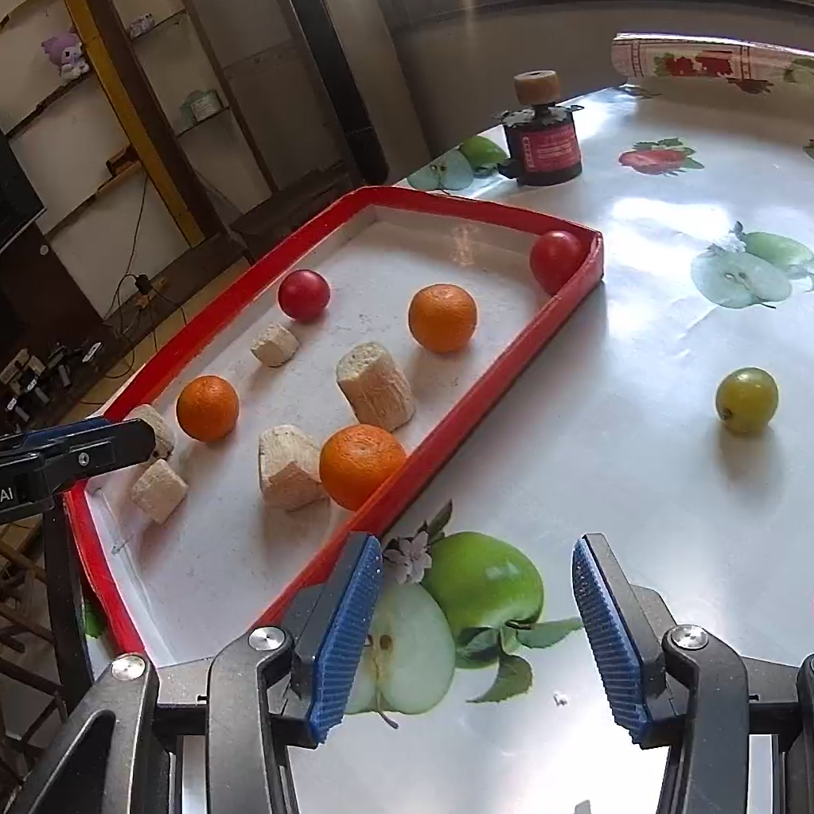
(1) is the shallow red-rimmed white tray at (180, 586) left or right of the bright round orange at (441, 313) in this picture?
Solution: left
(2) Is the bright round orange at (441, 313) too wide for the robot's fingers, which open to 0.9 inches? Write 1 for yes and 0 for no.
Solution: 1
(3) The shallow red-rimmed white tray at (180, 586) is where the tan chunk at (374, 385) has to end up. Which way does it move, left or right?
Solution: left
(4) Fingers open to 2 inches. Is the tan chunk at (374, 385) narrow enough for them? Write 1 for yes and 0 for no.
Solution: 1
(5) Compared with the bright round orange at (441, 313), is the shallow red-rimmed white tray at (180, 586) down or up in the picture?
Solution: down
